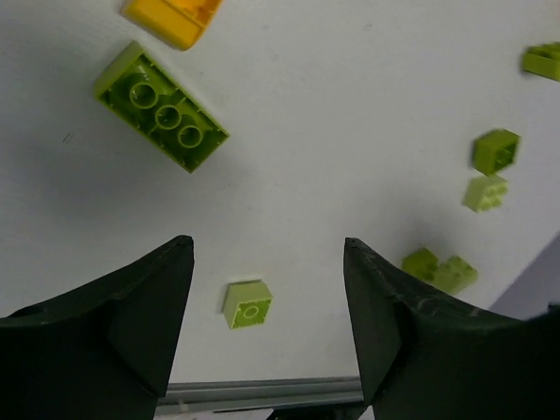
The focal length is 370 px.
Were the green brick located at x=133, y=85 swapped with the lime brick located at x=494, y=149, would the green brick located at x=133, y=85 move toward the left side of the frame?
a. no
b. yes
a
If a scanner swept across the photo starting from its left edge, which would it reach first, the lime brick located at x=494, y=149 or the green brick located at x=133, y=85?
a. the green brick
b. the lime brick
a
